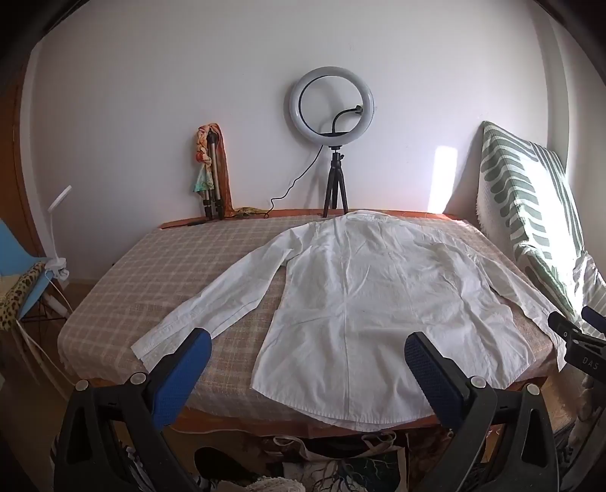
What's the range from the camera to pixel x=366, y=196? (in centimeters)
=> 77.8 centimeters
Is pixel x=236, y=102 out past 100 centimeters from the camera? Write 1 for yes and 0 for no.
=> 0
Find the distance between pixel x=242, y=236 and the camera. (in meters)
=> 0.634 meters
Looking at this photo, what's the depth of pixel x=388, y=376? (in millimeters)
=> 262 millimeters
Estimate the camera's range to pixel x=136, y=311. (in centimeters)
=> 37.7 centimeters
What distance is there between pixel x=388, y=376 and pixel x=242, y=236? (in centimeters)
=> 51.7 centimeters
